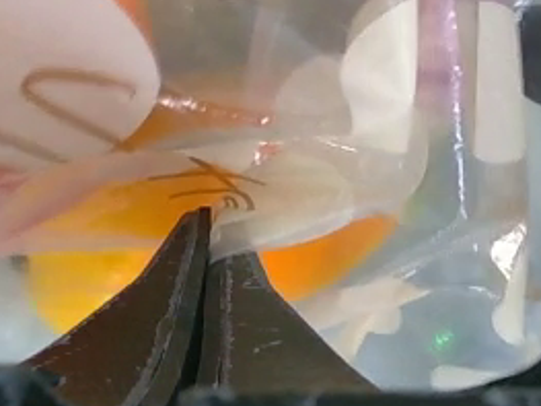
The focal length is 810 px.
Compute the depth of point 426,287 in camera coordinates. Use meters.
The depth is 0.171 m.
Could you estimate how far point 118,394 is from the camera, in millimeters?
72 mm from the camera.
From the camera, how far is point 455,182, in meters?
0.163 m from the camera.
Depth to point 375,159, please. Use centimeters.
Maybe 15.4 cm.
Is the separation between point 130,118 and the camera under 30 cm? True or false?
true
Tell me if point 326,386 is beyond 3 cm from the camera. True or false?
true
